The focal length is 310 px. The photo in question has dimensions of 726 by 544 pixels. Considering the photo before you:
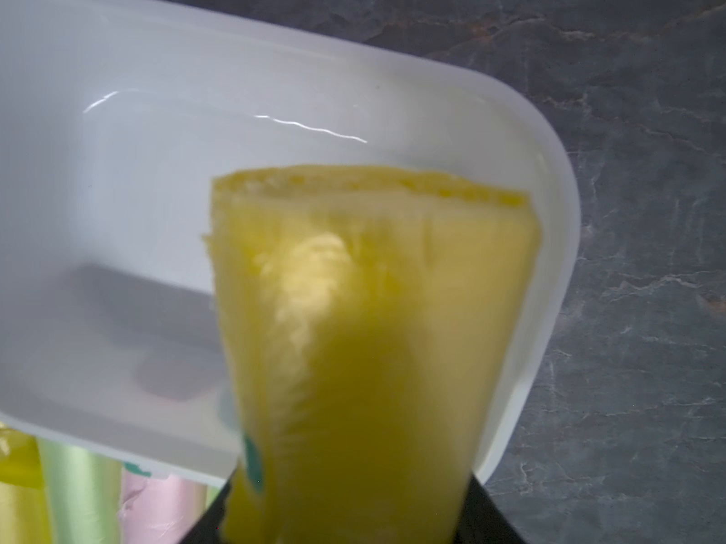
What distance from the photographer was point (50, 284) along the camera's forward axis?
0.179 metres

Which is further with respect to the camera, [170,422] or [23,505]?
[23,505]

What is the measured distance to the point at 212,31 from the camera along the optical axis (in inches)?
5.72

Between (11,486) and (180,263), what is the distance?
14.6 cm

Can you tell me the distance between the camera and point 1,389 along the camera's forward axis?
0.122 m

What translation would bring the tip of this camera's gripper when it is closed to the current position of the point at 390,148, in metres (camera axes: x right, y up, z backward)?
(0.019, 0.108, -0.060)

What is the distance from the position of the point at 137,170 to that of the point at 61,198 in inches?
2.02

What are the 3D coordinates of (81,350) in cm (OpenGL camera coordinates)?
(-14.6, -3.8, -15.0)

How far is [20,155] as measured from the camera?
6.33 inches

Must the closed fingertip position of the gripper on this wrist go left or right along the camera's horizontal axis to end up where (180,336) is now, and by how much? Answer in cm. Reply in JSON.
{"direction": "left", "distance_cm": 10.9}

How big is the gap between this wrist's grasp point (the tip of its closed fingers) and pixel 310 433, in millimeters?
62

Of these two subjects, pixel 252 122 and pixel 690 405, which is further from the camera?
pixel 690 405

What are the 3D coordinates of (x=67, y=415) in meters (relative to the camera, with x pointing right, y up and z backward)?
(-0.132, -0.060, -0.130)

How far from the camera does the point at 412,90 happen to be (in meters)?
0.151

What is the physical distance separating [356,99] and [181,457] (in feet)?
0.579

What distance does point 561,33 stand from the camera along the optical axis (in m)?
0.145

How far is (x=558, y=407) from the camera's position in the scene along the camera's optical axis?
0.625 ft

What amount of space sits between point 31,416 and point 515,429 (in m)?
0.247

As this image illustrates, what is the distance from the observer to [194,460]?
0.435ft

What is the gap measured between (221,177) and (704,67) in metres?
0.237

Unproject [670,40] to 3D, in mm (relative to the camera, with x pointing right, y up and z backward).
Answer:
(140, 99, -145)

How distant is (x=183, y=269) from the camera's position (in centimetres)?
17.4

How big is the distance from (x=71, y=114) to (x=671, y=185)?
1.029 feet

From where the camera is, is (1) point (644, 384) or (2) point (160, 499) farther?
(1) point (644, 384)

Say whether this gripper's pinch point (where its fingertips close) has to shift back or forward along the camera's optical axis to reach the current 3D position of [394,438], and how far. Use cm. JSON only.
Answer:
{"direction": "back", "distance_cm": 5.4}
